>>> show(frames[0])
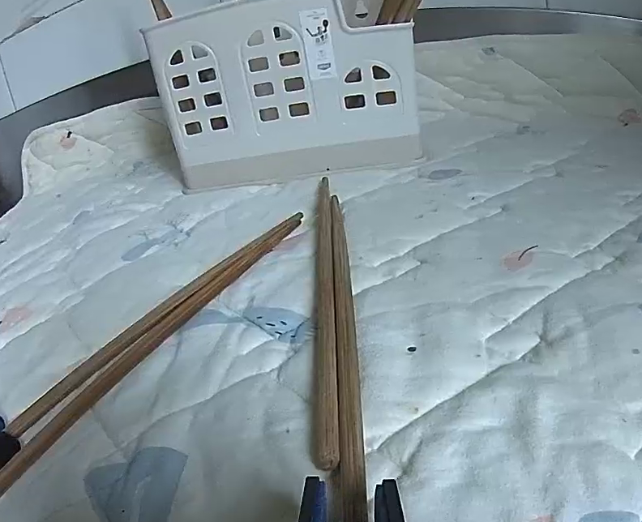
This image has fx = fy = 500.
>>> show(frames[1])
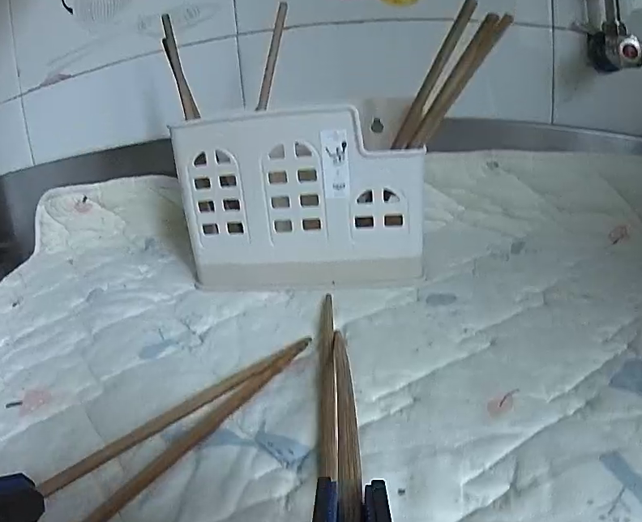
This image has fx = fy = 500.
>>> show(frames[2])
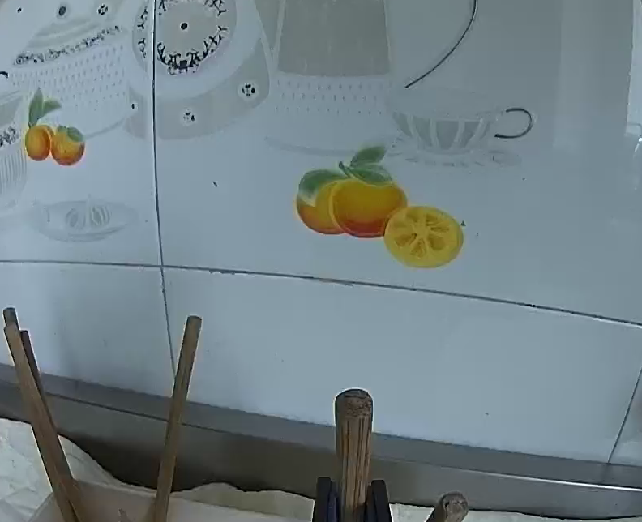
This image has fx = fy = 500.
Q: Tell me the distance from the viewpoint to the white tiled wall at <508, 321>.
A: 29cm
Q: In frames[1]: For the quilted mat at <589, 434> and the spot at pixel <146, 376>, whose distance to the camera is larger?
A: the spot at pixel <146, 376>
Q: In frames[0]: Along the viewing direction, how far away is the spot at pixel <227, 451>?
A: 15cm
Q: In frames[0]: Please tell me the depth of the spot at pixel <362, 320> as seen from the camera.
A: 20cm
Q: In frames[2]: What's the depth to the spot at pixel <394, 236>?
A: 29cm
